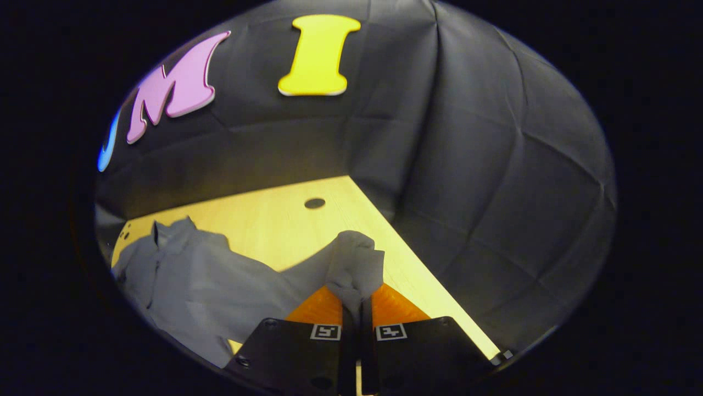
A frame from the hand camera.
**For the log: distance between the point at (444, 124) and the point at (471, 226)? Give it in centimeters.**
33.1 centimetres.

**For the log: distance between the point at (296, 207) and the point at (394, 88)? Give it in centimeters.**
45.0 centimetres.

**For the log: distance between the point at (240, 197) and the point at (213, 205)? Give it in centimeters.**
9.8 centimetres.

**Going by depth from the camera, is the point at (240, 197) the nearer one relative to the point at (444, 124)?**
Nope.

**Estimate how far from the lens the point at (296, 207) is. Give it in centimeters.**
41.2 centimetres.

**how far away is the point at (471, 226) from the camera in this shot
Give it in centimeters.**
41.5 centimetres.

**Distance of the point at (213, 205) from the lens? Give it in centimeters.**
41.3 centimetres.

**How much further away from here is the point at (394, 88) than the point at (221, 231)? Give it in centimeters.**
6.3 centimetres.

